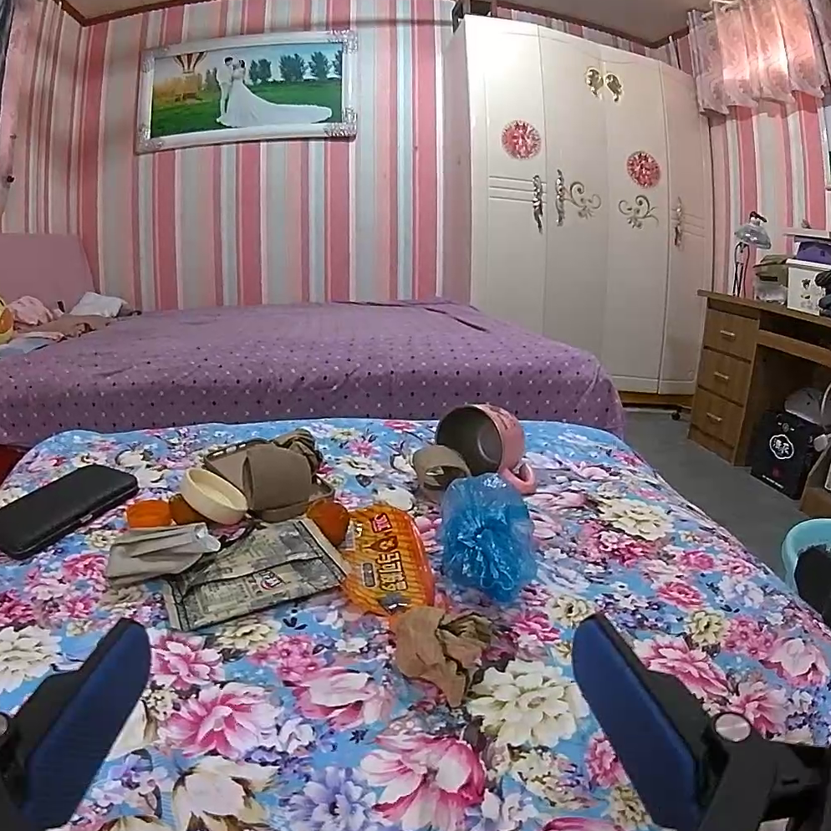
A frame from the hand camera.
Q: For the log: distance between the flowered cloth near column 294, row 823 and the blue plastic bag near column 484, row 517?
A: 22.1 centimetres
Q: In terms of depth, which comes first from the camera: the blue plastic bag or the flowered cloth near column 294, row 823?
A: the flowered cloth
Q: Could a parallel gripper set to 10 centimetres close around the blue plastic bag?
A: yes
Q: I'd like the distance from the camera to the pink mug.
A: 47.3 centimetres
